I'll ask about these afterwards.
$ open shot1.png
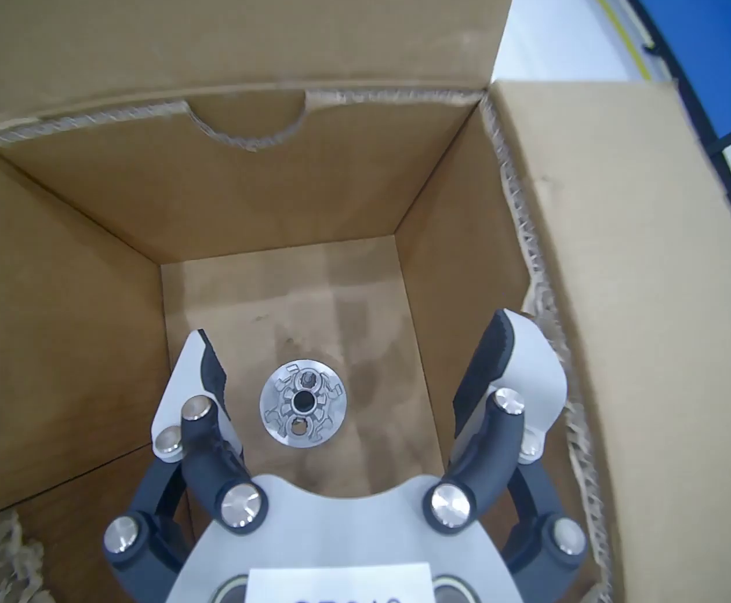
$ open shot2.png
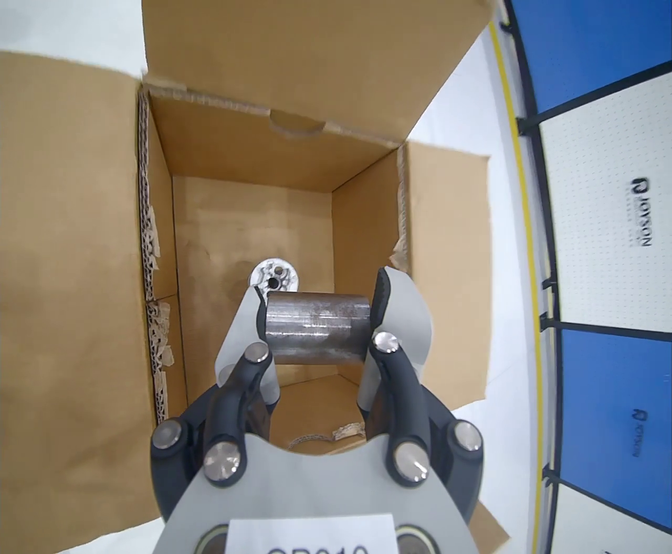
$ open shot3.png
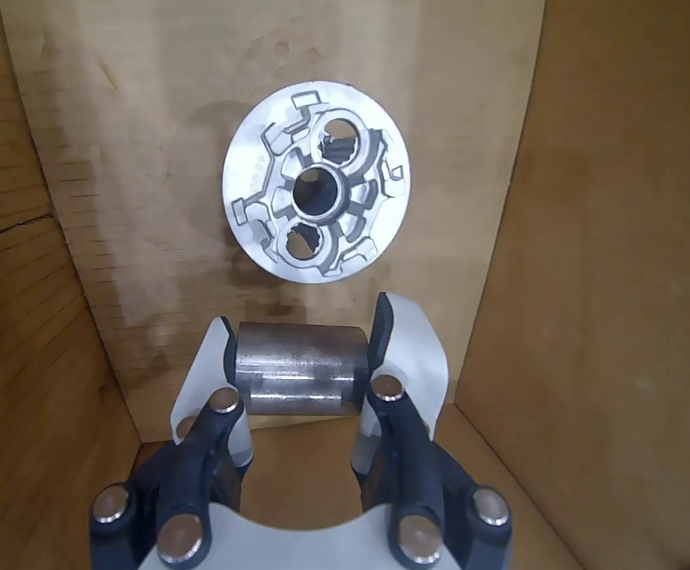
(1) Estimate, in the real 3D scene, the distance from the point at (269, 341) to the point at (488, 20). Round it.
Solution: 17 cm
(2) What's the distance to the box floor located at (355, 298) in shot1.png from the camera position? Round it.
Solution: 26 cm
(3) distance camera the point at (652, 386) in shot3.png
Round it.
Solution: 11 cm
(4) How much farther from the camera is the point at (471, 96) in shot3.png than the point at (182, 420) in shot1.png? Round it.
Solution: 8 cm
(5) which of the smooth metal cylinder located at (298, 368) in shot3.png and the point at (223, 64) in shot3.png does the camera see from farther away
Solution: the point at (223, 64) in shot3.png
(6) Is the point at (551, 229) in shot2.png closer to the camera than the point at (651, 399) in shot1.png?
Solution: no
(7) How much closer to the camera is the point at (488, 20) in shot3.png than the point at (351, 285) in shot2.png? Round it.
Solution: 20 cm
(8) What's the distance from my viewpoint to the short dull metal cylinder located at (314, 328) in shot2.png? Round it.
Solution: 11 cm
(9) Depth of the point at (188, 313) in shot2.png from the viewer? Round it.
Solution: 31 cm
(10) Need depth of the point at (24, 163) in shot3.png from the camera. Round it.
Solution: 11 cm
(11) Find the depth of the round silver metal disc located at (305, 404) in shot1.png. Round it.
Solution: 23 cm
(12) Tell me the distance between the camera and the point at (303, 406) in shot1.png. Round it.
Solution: 23 cm
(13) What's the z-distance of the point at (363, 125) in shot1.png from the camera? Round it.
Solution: 14 cm
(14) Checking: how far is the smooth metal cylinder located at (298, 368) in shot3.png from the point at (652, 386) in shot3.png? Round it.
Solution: 12 cm
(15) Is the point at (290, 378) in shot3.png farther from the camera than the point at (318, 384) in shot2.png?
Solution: no
